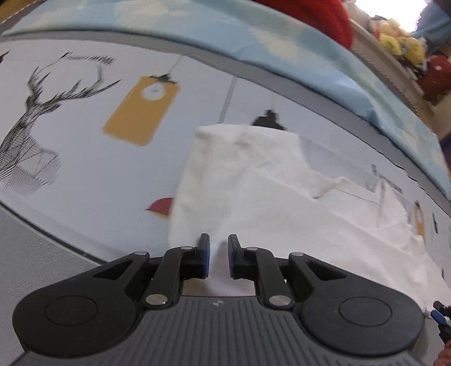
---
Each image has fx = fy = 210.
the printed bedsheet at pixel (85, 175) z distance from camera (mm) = 182
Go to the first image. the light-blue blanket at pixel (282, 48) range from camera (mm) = 364
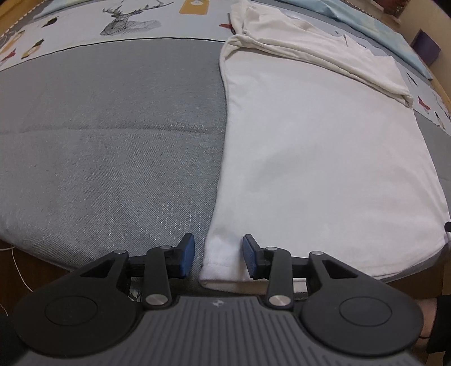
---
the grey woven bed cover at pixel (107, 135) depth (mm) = 197
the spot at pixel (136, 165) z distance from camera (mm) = 189
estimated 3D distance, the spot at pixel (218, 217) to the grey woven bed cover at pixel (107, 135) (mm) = 146
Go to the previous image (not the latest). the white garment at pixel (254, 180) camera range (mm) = 206
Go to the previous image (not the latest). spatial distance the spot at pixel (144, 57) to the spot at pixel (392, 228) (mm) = 521
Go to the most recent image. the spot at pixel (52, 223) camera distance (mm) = 155
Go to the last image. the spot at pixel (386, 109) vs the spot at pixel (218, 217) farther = spot at pixel (386, 109)
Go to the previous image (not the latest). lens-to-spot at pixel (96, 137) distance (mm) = 201
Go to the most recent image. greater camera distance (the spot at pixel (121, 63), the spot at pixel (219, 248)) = spot at pixel (121, 63)
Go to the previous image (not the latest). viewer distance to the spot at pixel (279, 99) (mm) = 319
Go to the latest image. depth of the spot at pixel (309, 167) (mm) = 213
